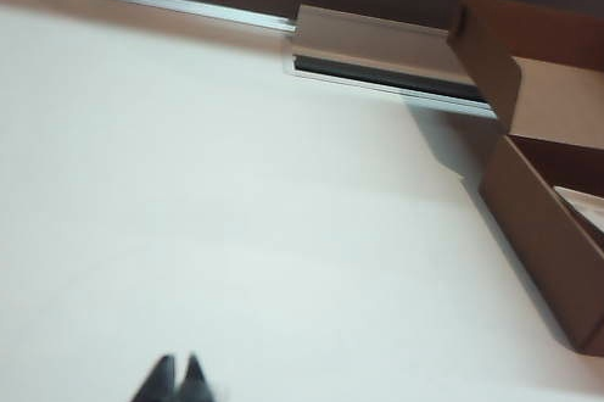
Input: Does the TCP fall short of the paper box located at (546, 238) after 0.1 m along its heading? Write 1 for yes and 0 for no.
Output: 1
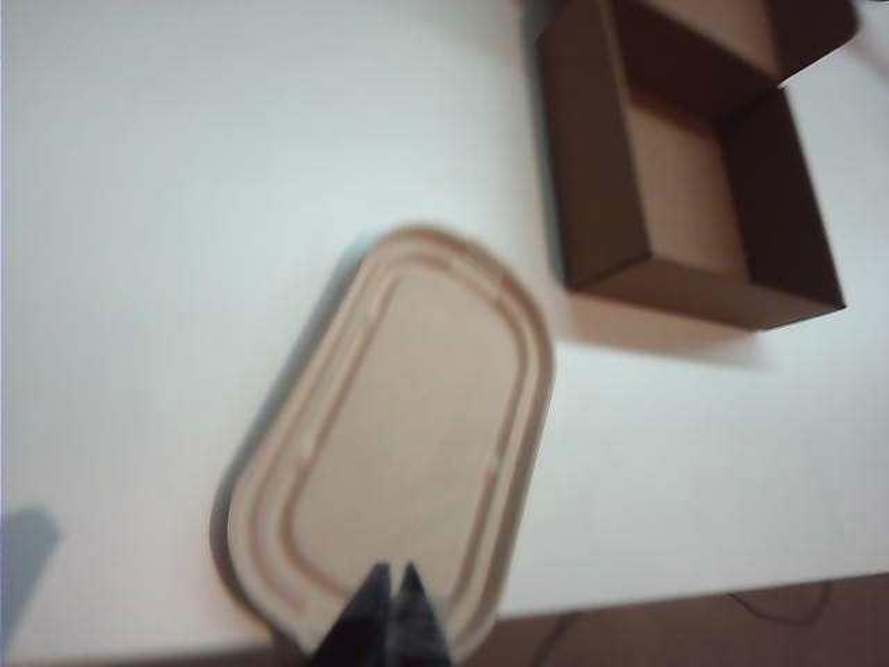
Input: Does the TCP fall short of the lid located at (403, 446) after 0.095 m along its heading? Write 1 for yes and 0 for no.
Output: 1
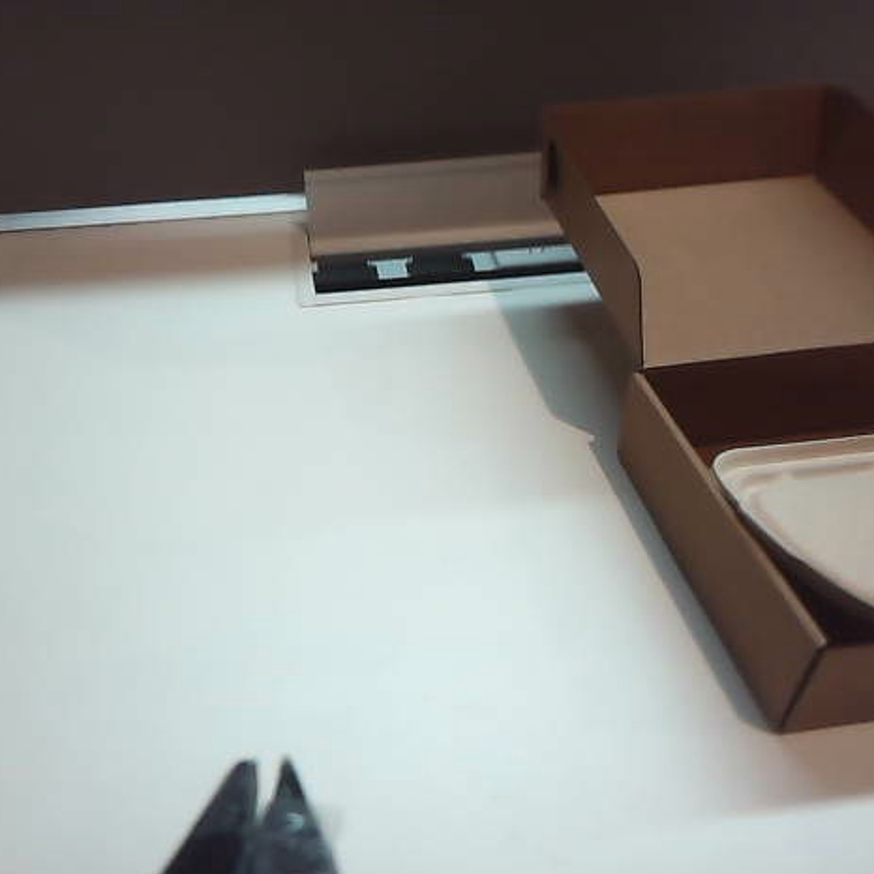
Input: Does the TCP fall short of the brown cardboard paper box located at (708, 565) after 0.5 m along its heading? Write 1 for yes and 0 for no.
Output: 0
